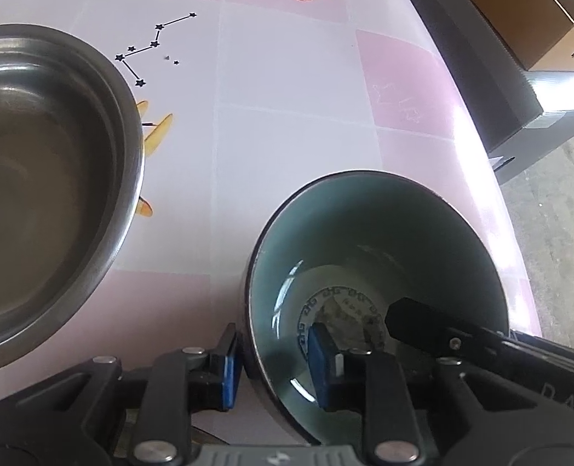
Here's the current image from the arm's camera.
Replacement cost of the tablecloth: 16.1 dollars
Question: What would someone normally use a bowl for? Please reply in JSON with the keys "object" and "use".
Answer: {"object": "bowl", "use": "holding or serving food"}

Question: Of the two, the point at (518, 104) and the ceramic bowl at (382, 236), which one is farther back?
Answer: The point at (518, 104)

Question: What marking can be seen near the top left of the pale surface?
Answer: There is a constellation-like drawing of black dots or stars joined by thin lines.

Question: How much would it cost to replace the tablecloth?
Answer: 16.1 dollars

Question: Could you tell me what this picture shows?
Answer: A black gripper reaches over a dark-rimmed, green-grey bowl on a pale pink and white surface, with part of a rounded metallic-looking object at the left.

